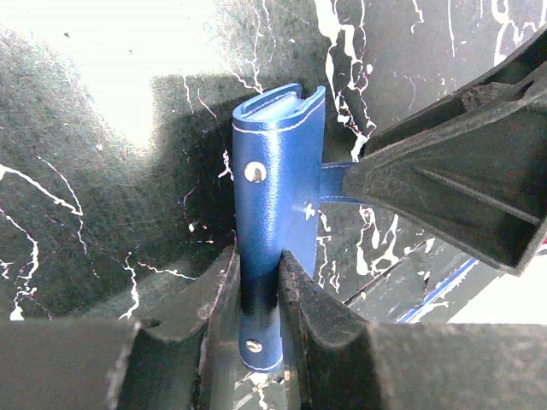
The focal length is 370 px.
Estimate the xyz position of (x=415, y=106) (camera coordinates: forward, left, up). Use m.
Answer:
(0.222, -0.085, 0.059)

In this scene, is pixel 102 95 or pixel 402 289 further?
pixel 402 289

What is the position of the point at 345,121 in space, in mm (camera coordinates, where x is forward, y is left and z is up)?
(195, -38, 44)

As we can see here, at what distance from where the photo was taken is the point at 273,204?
117mm

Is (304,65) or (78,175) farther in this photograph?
(304,65)

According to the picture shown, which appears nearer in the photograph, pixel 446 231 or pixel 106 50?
pixel 106 50

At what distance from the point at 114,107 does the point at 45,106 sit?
2.1 centimetres

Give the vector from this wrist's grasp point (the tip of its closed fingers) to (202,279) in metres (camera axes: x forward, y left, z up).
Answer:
(-0.045, 0.014, -0.002)

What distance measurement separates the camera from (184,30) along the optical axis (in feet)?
0.44

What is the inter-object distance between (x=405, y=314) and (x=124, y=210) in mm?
256

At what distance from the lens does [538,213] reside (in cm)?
13.0

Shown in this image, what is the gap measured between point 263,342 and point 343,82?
128 millimetres

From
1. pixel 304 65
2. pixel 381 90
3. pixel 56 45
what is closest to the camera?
pixel 56 45

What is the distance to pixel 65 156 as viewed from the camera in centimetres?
12.7

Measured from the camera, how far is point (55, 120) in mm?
121

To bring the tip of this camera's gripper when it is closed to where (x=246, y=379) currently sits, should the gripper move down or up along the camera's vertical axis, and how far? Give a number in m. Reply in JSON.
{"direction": "down", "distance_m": 0.091}

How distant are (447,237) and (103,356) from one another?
149 millimetres

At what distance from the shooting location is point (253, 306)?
0.440 feet

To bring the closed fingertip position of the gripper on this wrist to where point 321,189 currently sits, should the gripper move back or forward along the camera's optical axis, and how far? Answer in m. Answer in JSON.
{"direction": "forward", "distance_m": 0.027}

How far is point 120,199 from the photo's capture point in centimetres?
14.3

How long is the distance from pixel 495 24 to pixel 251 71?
0.593ft

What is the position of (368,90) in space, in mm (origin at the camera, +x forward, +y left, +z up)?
(196, -50, 61)

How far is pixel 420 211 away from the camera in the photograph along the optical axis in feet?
0.53

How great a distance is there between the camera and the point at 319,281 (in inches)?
9.12

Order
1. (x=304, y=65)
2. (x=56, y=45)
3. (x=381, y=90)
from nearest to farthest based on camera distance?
(x=56, y=45) → (x=304, y=65) → (x=381, y=90)

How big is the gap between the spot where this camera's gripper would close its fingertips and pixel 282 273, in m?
0.04

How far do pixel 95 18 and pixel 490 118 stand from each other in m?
0.14
